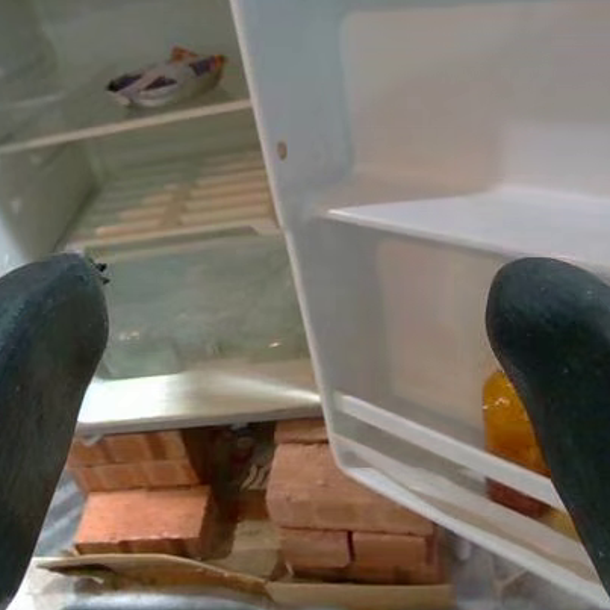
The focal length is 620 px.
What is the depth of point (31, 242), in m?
0.852
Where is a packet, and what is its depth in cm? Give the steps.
Location: (167, 74)
Edges: (123, 103), (220, 55)
Apparent span = √((220 - 123)² + (103 - 55)²) = 108 px
True span ≈ 14.6 cm
Distance from the camera = focal length · true span / apparent span = 620 · 14.6 / 108 = 83.8 cm
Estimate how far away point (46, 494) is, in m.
0.079
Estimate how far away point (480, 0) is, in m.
0.407
